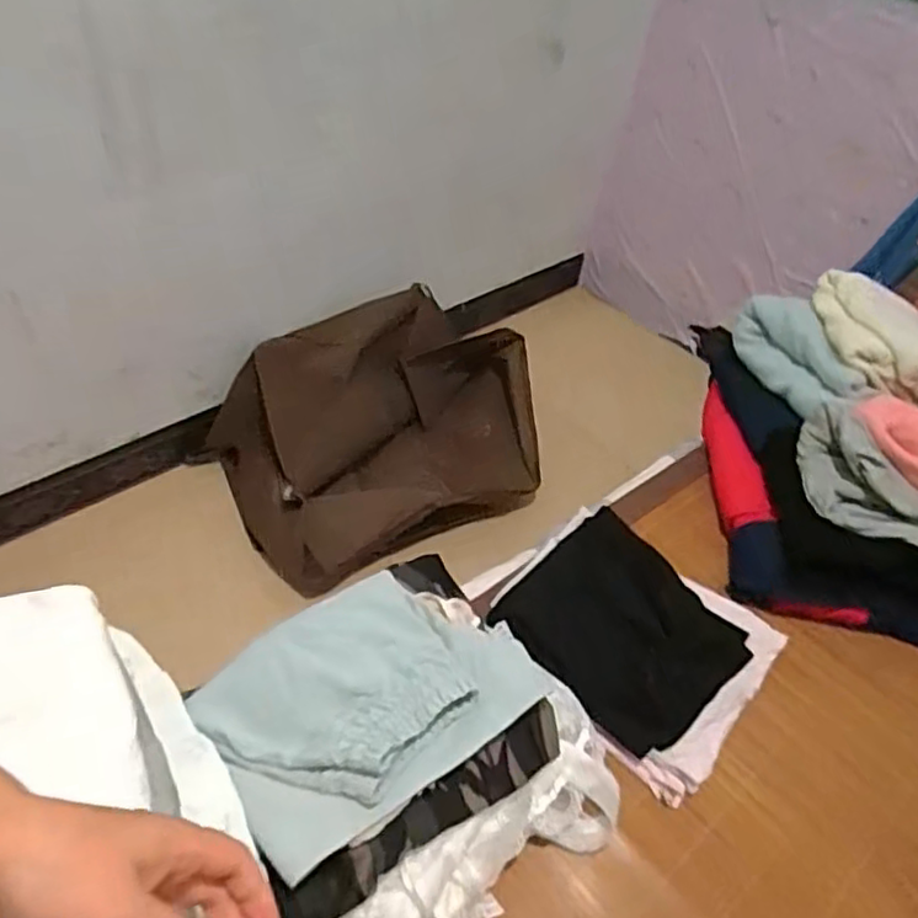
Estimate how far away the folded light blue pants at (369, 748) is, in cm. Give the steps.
Edges: (256, 845), (513, 637)
Real size: about 29.5 cm
Apparent size = sqrt((513 - 256)^2 + (845 - 637)^2) = 331 px
Focal length: about 750 px
Depth = focal length * real size / apparent size = 750 * 29.5 / 331 = 66.8 cm
